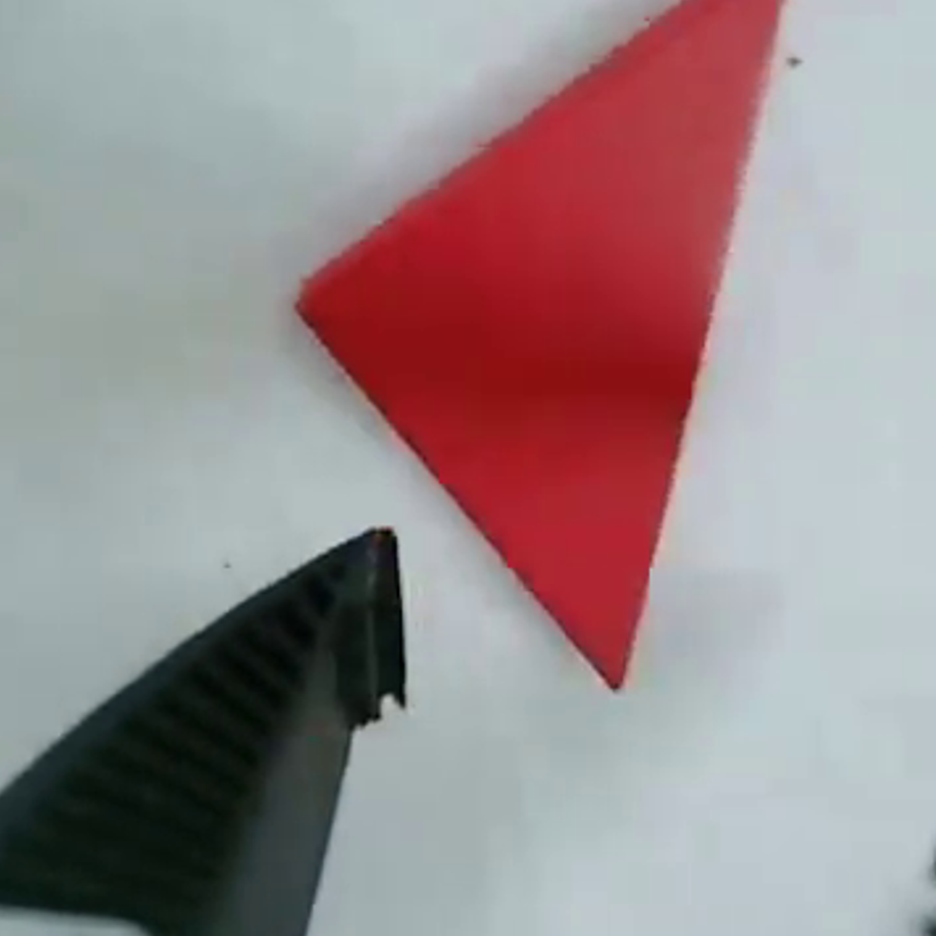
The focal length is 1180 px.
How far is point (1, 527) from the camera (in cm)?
16.0
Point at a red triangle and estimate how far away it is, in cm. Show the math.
Position in the image: (566, 332)
Edge pixels: (365, 234), (710, 316)
Apparent size = sqrt((710 - 365)**2 + (316 - 234)**2) = 355 px
True size ~ 4.2 cm
Depth = focal length * true size / apparent size = 1180 * 4.2 / 355 = 14.0 cm
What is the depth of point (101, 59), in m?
0.14
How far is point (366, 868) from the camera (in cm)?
18.1
